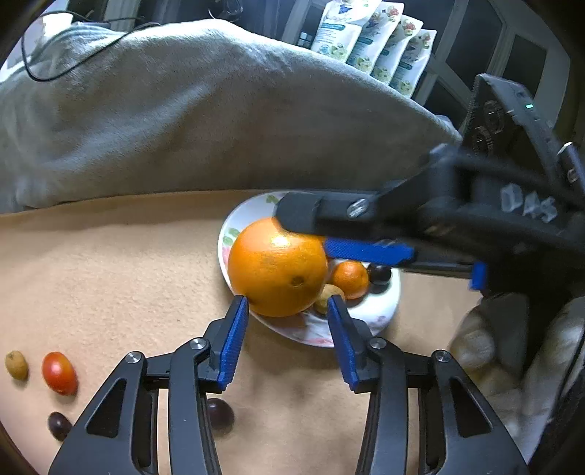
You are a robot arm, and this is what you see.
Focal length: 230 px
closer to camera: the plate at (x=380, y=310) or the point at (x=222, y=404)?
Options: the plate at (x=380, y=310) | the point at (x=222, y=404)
the point at (x=222, y=404)
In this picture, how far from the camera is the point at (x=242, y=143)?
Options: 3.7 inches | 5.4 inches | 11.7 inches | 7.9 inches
7.9 inches
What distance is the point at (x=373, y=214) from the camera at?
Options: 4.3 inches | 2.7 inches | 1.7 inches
2.7 inches
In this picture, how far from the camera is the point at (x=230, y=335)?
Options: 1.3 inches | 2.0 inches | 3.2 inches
3.2 inches
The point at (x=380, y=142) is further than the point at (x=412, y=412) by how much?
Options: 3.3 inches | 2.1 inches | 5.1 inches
5.1 inches
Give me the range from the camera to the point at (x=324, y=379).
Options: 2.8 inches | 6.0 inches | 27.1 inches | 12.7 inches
6.0 inches
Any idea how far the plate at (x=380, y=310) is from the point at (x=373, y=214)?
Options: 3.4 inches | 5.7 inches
5.7 inches
